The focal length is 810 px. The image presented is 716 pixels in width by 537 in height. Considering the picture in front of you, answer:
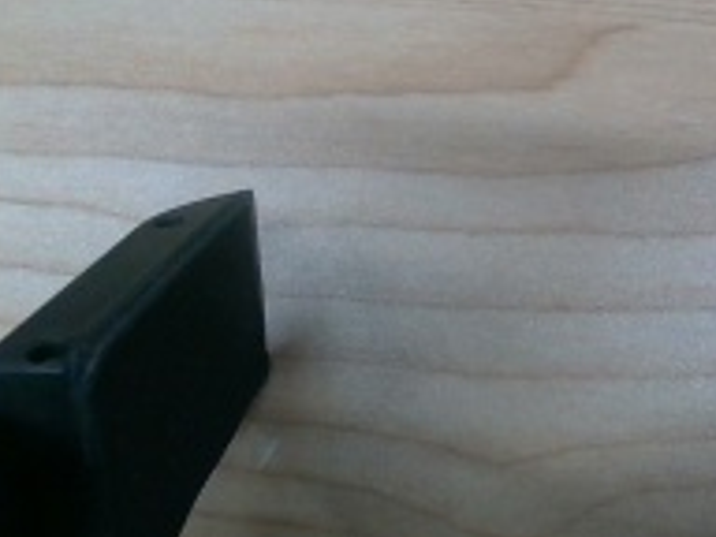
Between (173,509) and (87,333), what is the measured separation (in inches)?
0.82

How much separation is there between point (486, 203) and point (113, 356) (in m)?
0.062

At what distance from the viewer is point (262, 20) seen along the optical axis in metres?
0.132

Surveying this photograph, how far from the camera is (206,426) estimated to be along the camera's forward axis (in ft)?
0.275

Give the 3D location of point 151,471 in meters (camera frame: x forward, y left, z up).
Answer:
(0.073, 0.017, -0.017)

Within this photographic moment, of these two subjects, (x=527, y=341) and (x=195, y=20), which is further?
(x=195, y=20)

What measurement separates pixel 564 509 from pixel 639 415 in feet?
0.049

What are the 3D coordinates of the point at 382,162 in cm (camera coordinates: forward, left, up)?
(11.9, -0.4, 1.6)

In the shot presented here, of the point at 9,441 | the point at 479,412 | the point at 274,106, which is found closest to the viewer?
the point at 9,441

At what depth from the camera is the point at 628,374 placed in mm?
102

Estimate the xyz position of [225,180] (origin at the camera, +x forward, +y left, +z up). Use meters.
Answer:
(0.123, 0.019, 0.013)

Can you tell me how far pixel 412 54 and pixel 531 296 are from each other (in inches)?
1.72

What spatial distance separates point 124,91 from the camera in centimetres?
13.1

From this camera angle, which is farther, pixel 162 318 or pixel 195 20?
pixel 195 20

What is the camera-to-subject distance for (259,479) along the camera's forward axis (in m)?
0.106

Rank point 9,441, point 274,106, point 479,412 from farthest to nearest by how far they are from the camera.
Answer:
1. point 274,106
2. point 479,412
3. point 9,441

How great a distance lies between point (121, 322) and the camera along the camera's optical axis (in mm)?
68

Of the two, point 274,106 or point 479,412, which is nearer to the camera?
point 479,412

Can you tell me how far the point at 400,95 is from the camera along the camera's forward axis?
12.3 cm

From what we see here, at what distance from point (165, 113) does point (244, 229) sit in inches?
1.91

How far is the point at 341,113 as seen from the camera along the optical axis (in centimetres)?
12.3

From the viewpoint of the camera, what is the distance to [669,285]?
0.105 meters
